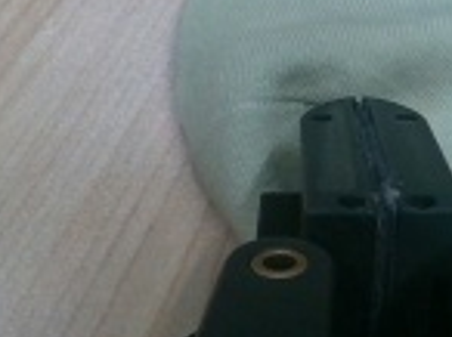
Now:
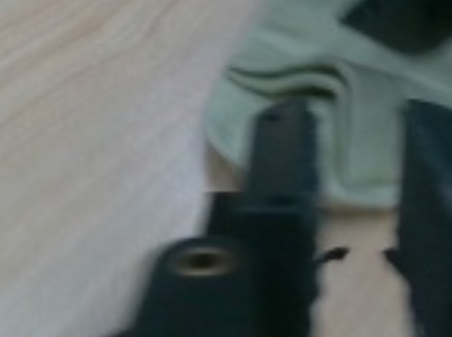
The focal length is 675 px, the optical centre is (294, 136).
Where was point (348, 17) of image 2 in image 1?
moved
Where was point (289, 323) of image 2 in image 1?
on the gripper
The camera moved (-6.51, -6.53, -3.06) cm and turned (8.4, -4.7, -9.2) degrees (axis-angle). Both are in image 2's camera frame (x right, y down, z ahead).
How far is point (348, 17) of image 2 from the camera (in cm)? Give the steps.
Same point in image 1: it moved, so can't triangulate
Depth ≈ 16.5 cm
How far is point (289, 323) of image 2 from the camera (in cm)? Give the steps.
Same point in image 1: it moves with the camera, so can't triangulate
Depth ≈ 8.0 cm
